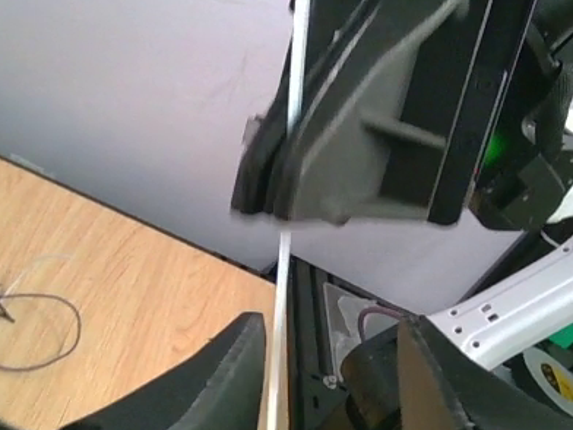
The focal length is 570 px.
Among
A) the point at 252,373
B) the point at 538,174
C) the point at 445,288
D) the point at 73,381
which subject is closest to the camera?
the point at 252,373

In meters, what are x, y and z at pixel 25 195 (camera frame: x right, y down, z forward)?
(-0.264, -0.019, 0.602)

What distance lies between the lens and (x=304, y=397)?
22.21 inches

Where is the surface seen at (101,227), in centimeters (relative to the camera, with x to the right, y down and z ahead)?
(-19.6, 1.4, 62.7)

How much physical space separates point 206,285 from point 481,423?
23.04 inches

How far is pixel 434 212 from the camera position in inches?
6.97

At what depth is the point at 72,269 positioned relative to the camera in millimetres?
554

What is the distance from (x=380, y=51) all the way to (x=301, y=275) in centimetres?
64.3

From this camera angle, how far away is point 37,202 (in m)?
0.603

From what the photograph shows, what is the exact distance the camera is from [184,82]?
2.172 ft

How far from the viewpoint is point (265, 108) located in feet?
2.227

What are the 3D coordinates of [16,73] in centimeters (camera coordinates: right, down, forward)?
(-29.2, -15.2, 65.5)

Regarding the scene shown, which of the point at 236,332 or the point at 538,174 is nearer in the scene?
the point at 236,332

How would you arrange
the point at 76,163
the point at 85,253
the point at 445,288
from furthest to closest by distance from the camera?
1. the point at 445,288
2. the point at 76,163
3. the point at 85,253

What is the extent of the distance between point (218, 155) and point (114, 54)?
0.157 metres

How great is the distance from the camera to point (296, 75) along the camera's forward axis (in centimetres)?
12.6

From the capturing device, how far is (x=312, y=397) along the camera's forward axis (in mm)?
571

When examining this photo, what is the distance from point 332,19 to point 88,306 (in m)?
0.448

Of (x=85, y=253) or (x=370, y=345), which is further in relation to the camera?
(x=85, y=253)

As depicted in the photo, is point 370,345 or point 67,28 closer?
point 370,345

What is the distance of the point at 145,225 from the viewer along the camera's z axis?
2.350ft

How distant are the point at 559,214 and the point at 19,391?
39.3 centimetres
